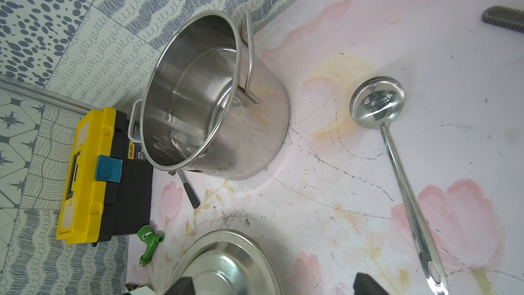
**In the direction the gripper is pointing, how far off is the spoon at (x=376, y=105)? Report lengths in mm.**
244 millimetres

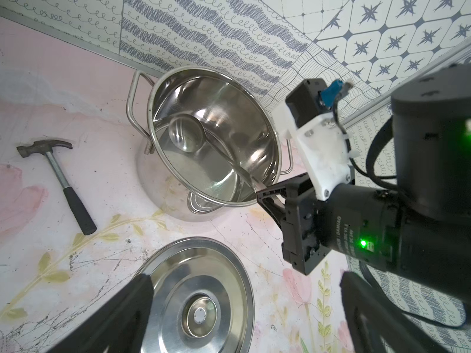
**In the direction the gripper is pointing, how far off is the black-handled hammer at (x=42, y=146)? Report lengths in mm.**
247 millimetres

